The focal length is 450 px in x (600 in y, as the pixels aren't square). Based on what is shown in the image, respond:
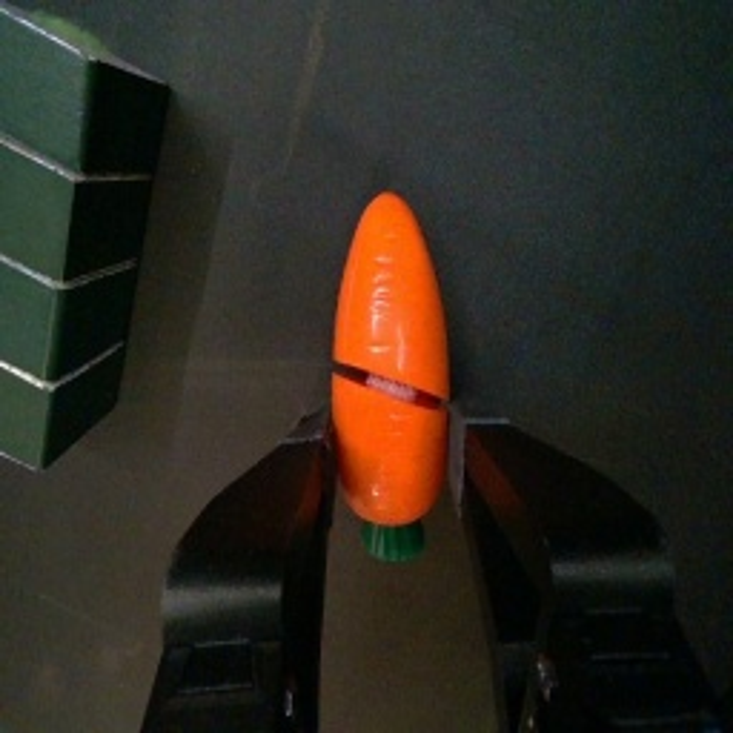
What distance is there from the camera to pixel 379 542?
0.434 feet

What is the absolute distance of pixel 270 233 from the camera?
143mm

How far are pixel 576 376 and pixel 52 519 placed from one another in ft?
0.658

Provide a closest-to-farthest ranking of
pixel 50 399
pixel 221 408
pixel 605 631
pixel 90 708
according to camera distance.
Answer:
1. pixel 605 631
2. pixel 50 399
3. pixel 221 408
4. pixel 90 708

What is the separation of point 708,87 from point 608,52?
0.094 ft

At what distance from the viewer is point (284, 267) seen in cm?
14.5

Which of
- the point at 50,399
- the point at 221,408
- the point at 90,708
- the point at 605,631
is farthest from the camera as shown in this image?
the point at 90,708

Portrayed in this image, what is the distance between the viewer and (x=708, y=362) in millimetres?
141

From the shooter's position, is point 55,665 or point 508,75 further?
point 55,665

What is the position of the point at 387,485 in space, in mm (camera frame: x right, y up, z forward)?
(6, -24, 123)

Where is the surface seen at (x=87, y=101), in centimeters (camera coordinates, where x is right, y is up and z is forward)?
(-6.4, 4.6, 10.3)

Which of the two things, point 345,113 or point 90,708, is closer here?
point 345,113

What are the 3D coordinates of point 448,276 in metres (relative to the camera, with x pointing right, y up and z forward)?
(0.026, 0.022, 0.142)

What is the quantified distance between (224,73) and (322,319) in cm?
6.2

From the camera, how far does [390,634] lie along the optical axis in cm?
17.7

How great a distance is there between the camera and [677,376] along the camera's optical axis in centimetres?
14.3

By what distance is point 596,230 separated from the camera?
13.5 centimetres

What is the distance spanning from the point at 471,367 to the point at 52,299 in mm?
120

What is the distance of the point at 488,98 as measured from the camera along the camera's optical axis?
0.128m

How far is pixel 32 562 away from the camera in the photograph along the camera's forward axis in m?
0.184

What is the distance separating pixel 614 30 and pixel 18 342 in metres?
0.172

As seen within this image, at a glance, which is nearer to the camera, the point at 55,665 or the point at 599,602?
the point at 599,602

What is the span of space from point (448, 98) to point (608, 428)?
0.095m
